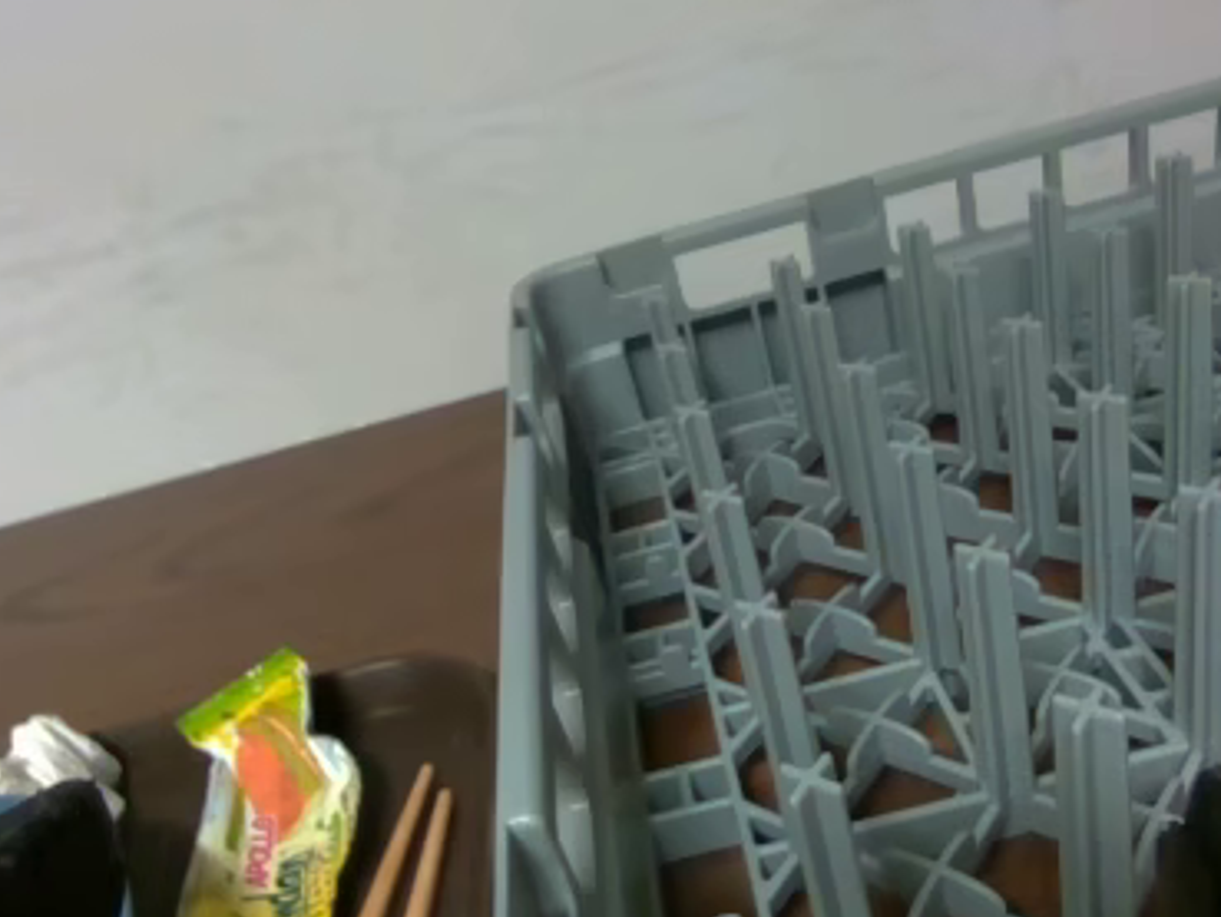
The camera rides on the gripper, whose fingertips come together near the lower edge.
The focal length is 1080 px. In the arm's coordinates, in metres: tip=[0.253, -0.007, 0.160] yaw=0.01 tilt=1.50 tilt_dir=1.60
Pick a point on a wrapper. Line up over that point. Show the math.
Wrapper: pixel (263, 852)
Where the gripper would land: below the picture
Offset right in the picture ≈ -0.165 m
Offset up in the picture ≈ 0.175 m
Picture right, in the arm's axes = (cos(yaw), sin(yaw)) = (cos(0.01), sin(0.01)) = (1.000, 0.010)
Picture up, in the arm's axes = (-sin(yaw), cos(yaw)) = (-0.010, 1.000)
Move = offset right × picture right + offset up × picture up = -0.165 × (1.000, 0.010) + 0.175 × (-0.010, 1.000) = (-0.167, 0.173) m
New position = tip + move = (0.253, -0.007) + (-0.167, 0.173) = (0.086, 0.166) m
Distance to move = √((-0.167)² + 0.173²) = 0.240 m
Already lined up (within 0.02 m)? 0.240 ≥ 0.02, so no
